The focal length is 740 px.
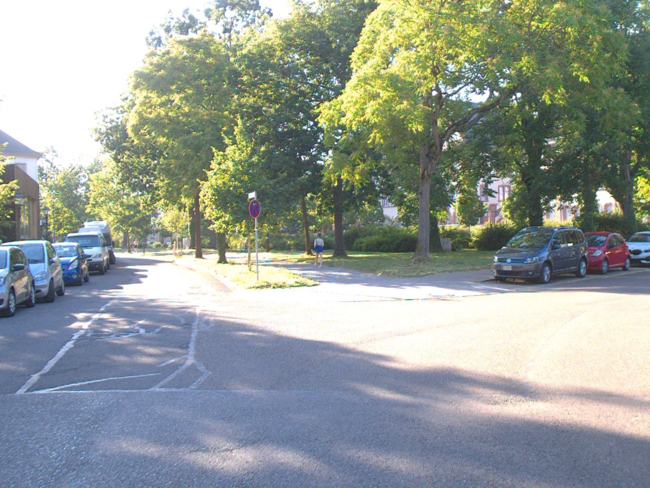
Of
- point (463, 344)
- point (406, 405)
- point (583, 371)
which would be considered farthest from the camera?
point (463, 344)

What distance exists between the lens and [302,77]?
4173 centimetres

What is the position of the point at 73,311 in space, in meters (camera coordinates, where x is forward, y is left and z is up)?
(16.99, 5.59, -1.43)

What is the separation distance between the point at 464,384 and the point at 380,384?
85 centimetres

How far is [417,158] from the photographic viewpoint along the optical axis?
3541 cm

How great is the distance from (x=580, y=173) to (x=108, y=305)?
95.1 ft

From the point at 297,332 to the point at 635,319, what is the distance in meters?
5.77

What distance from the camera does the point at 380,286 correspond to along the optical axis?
22.4 m

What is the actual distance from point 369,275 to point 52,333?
15.4 metres

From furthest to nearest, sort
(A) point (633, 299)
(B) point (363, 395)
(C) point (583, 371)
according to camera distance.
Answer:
(A) point (633, 299)
(C) point (583, 371)
(B) point (363, 395)

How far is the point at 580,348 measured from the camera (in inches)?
374

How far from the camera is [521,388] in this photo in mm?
7229

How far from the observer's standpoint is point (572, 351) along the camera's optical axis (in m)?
9.30

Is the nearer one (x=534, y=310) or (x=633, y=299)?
(x=534, y=310)

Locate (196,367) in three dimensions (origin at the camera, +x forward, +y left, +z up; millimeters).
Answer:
(8663, 1477, -1357)

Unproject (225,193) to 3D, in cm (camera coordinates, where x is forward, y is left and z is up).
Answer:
(3218, 423, 208)

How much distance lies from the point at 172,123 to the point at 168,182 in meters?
4.75

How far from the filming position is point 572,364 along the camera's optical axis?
844 centimetres

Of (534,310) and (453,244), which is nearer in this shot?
(534,310)

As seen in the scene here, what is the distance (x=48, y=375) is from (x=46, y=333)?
15.0 feet

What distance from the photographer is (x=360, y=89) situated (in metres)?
24.4

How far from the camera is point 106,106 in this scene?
182ft

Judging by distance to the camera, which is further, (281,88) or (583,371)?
(281,88)
